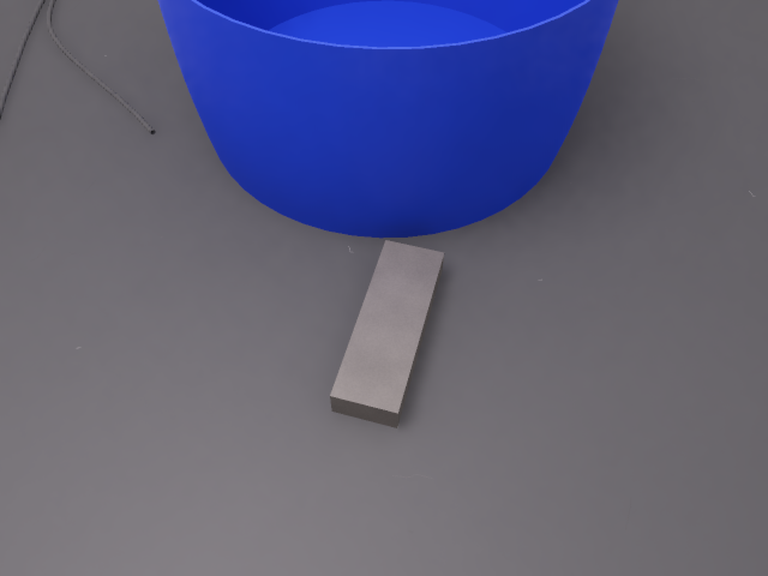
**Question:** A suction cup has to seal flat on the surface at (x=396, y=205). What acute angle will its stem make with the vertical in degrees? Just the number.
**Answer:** 83

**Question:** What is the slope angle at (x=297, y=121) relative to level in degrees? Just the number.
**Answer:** 88

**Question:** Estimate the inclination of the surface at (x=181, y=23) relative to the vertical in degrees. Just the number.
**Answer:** 1

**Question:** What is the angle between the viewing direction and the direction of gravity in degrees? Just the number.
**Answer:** 36

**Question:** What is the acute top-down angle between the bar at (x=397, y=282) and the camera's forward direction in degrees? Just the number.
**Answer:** 15

